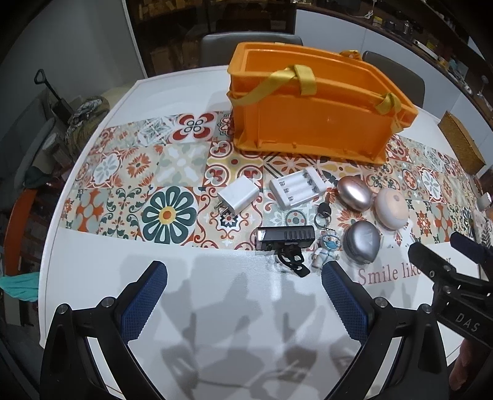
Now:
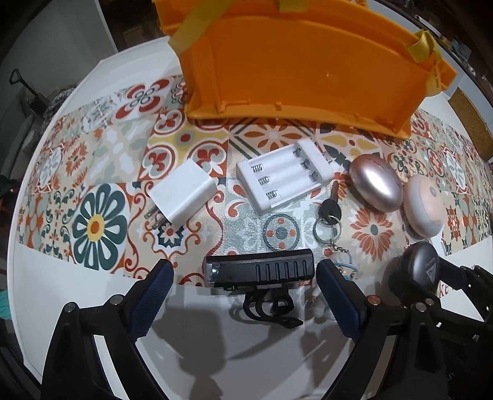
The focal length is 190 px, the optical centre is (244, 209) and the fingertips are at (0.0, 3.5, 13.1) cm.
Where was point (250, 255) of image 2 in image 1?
[281, 227]
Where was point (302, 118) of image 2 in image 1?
[309, 153]
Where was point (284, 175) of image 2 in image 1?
[297, 188]
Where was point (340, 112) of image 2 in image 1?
[334, 148]
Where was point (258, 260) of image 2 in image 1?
[286, 229]
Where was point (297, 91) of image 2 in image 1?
[306, 136]
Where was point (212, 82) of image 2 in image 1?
[255, 128]
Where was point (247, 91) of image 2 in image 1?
[275, 135]
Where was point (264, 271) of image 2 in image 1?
[289, 235]
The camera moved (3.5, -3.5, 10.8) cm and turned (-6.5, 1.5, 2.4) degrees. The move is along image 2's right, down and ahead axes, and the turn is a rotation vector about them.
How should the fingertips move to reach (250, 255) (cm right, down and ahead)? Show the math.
Same point in image 1: (281, 227)
Lens distortion: small
With the camera's turn undone = (281, 227) rotated by (6.5, -1.5, -2.4) degrees = (276, 204)
Disparity in y = 204 - 255 = -51 px
Pixels from centre = 204 - 209 = -5 px
Depth = (focal length · move down - pixels from centre · move ahead) / disparity = (190 · (-3.5) - (-5) · 10.8) / (-51) = (-665 - (-54)) / (-51) = -611 / (-51) = 12.0 cm
Right of the camera = (x - centre x) · depth / focal length = (250 - 244) · 12.0 / 190 = 0.4 cm
Down from the camera = (y - centre y) · depth / focal length = (255 - 209) · 12.0 / 190 = 2.9 cm
From the fingertips = (right, down, depth) - fingertips = (0.4, 2.9, 12.0) - (0.0, 3.5, 13.1) = (0.4, -0.6, -1.1) cm
Would the fingertips close on that exact spot? yes
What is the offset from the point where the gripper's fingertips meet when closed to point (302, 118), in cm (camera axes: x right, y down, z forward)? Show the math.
Same point in image 1: (309, 153)
Lens distortion: too large to triangulate
Depth by eye ≈ 17.3 cm
Right of the camera ≈ 6.0 cm
Down from the camera ≈ -9.4 cm
From the fingertips = (right, down, depth) - fingertips = (6.0, -9.4, 17.3) - (0.0, 3.5, 13.1) = (6.0, -12.9, 4.2) cm
Would the fingertips close on that exact spot? no
